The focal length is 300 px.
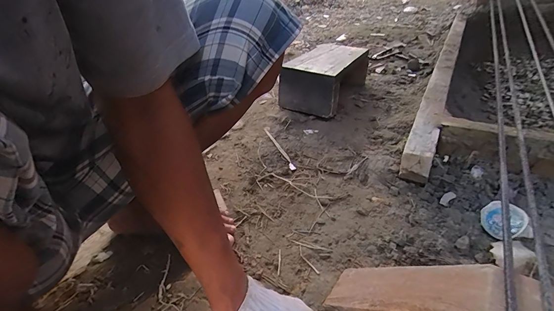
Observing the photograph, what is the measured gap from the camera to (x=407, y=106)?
3.394 ft

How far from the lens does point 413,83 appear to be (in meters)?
1.219

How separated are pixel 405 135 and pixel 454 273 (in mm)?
569

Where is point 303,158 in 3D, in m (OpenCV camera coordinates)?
(0.072, 0.007, 0.825)

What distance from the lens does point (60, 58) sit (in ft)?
0.703

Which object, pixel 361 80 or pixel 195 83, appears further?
pixel 361 80

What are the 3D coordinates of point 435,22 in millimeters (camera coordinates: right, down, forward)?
(1006, -846, 1923)

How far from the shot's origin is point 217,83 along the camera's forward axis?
0.367m

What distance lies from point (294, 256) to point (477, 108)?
3.427 feet

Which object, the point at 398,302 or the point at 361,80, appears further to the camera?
the point at 361,80

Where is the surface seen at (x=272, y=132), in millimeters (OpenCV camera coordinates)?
(-14, -72, 927)

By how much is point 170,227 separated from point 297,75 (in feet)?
2.449

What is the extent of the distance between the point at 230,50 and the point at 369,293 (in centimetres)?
38.5

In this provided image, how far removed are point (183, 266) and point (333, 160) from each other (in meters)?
0.463

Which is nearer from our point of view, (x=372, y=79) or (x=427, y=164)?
(x=427, y=164)

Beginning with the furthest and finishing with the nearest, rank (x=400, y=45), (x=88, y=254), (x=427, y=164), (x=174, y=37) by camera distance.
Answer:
(x=400, y=45), (x=427, y=164), (x=88, y=254), (x=174, y=37)

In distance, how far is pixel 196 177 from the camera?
0.328 meters

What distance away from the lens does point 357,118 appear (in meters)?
1.008

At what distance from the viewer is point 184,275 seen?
0.524 metres

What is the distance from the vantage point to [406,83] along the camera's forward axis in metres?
1.225

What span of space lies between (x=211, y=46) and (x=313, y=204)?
443 millimetres

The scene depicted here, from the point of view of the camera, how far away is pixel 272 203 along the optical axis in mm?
688

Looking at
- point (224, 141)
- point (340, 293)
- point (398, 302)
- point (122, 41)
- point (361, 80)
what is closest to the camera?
point (122, 41)
